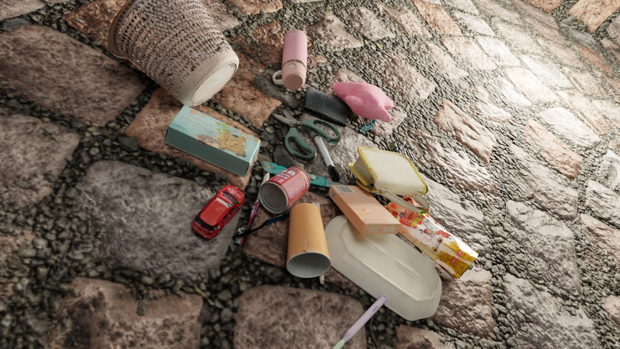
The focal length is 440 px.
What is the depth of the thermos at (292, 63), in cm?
117.1
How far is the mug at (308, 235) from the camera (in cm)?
81.1
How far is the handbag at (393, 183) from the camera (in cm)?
97.5
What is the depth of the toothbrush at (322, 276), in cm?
85.0
